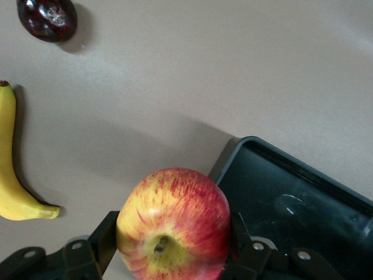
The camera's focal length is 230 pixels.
Input: the camera and the point at x=274, y=200 less than 70 cm apart?
Output: yes
Input: How much distance separates the camera from the apple located at x=173, y=222?
Output: 12.0 cm
Input: Has the point at x=338, y=257 got more than 13 cm of space between it and the camera?
Output: yes
Input: Is the point at x=177, y=24 less than 50 cm out from the lens?
Output: yes
Input: For this photo, is the point at x=79, y=271 or the point at x=241, y=92 closer to the camera?
Output: the point at x=79, y=271
